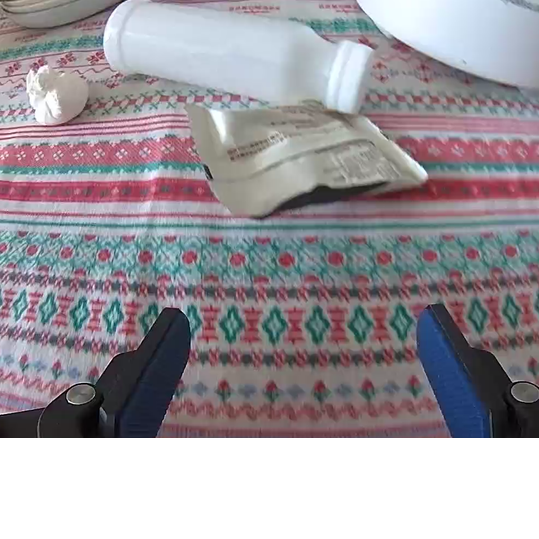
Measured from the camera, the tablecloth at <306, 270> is 18 centimeters away.
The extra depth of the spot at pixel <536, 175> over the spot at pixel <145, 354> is 12 centimeters.
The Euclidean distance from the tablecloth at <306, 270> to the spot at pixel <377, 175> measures 6 centimeters.
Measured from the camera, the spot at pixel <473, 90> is 24 centimeters away.
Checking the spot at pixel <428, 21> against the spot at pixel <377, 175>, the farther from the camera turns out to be the spot at pixel <428, 21>.
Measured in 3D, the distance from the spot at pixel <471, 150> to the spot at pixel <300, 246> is 12 centimeters.
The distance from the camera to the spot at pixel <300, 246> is 19 centimeters.
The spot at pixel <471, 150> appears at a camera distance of 21 centimeters.
